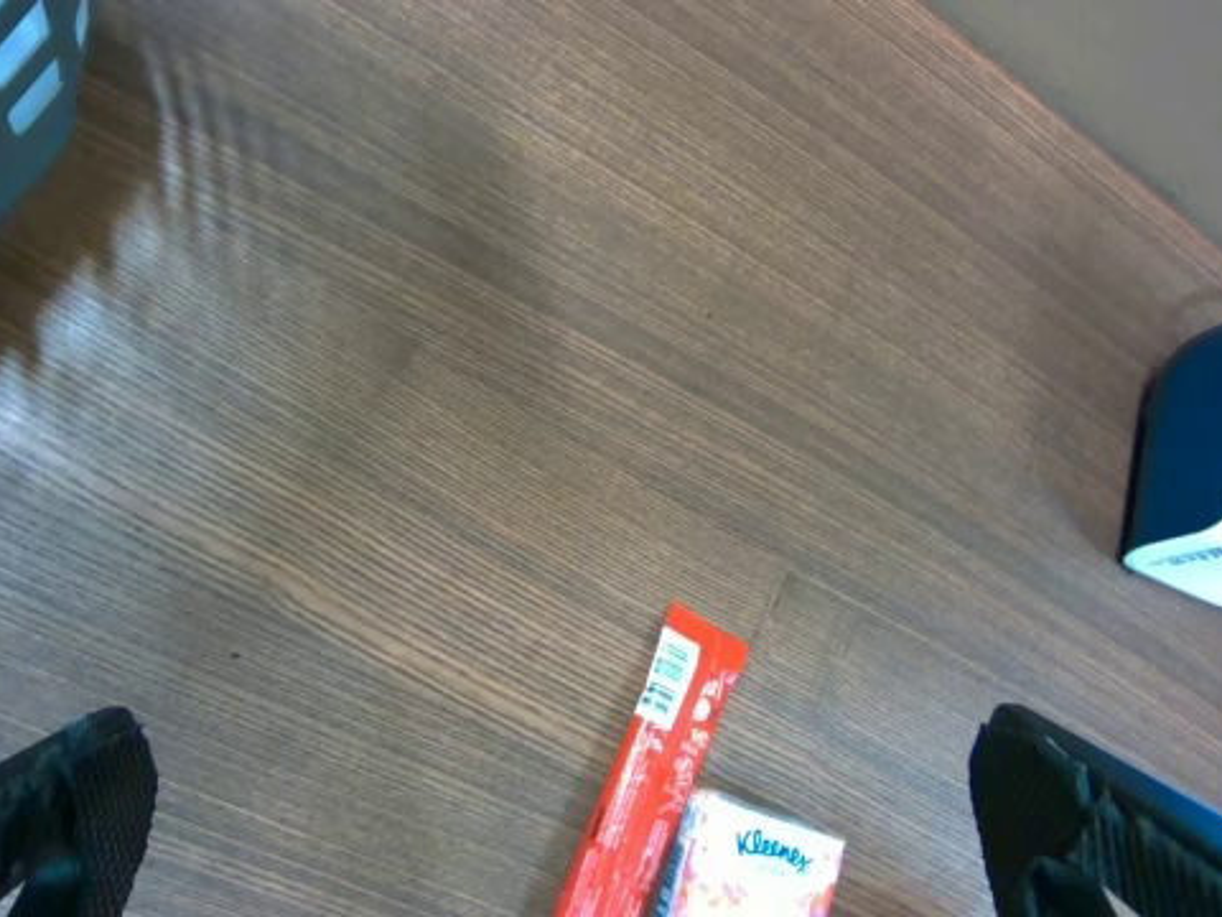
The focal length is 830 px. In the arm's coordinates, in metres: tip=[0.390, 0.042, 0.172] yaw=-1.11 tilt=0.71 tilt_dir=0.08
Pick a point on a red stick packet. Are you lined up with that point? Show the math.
Red stick packet: pixel (698, 663)
Spot straight below the gripper: (389, 666)
Offset right in the picture ≈ 0.110 m
Offset up in the picture ≈ 0.000 m
Picture right, in the arm's axes = (cos(yaw), sin(yaw)) = (cos(-1.11), sin(-1.11)) = (0.445, -0.896)
Picture up, in the arm's axes = (-sin(yaw), cos(yaw)) = (0.896, 0.445)
Move = offset right × picture right + offset up × picture up = 0.110 × (0.445, -0.896) + 0.000 × (0.896, 0.445) = (0.049, -0.099) m
Target = tip + move = (0.390, 0.042) + (0.049, -0.099) = (0.439, -0.057) m
Length of the move = √(0.049² + (-0.099)²) = 0.110 m
Lined up (within 0.02 m)? 0.110 ≥ 0.02, so no
